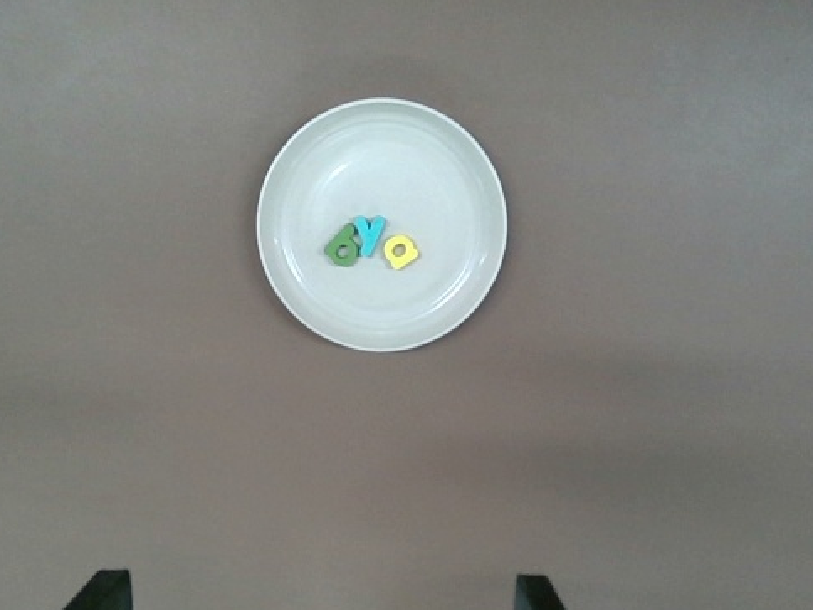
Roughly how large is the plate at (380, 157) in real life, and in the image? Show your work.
Actual size ~ 19.8 cm
Opposite edges: (382, 99), (382, 350)
Size in pixels = 350 - 99 = 251 px
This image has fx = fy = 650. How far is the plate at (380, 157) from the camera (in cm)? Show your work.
Distance from the camera = focal length * actual size / size in pixels = 650 * 19.8 / 251 = 51.3 cm
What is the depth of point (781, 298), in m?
0.550
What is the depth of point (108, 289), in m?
0.554
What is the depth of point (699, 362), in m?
0.565
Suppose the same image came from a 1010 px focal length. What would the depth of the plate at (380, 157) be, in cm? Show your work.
Distance from the camera = focal length * actual size / size in pixels = 1010 * 19.8 / 251 = 79.7 cm
